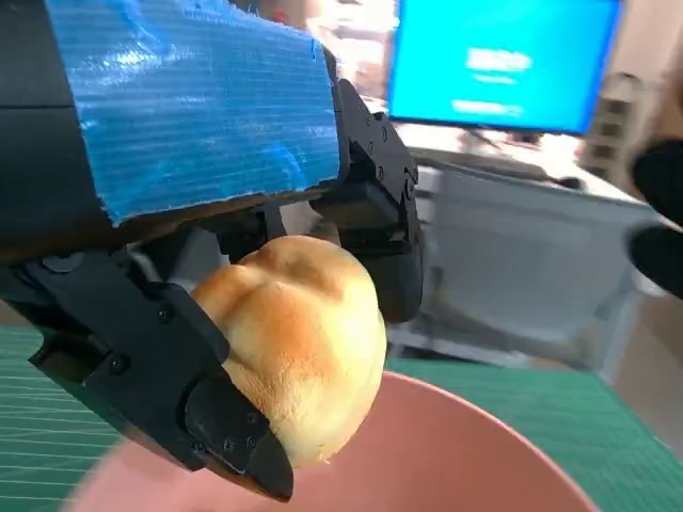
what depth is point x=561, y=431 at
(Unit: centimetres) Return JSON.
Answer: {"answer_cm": 34.6}
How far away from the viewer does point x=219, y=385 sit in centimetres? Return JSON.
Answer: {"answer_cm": 9.2}
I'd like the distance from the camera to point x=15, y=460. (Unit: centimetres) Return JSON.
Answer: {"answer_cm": 26.5}
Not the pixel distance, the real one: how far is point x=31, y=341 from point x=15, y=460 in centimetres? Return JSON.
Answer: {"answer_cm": 14.6}
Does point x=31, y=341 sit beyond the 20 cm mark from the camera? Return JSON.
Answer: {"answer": true}
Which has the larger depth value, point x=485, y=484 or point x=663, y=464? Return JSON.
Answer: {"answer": "point x=663, y=464"}
